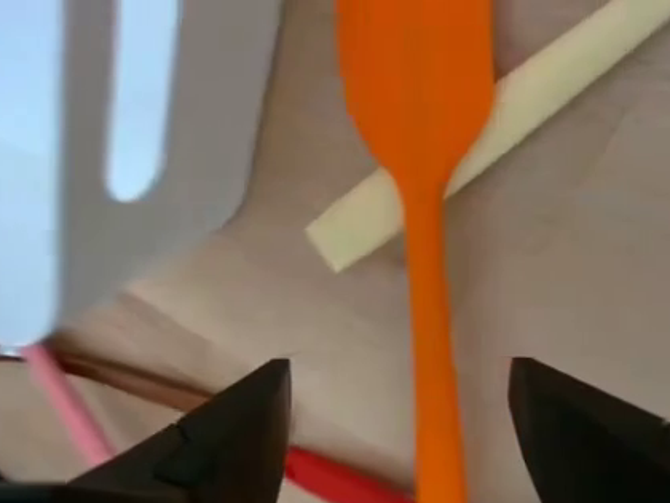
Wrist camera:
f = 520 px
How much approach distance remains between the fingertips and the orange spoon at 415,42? Approx. 4.5cm
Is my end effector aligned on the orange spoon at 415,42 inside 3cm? No
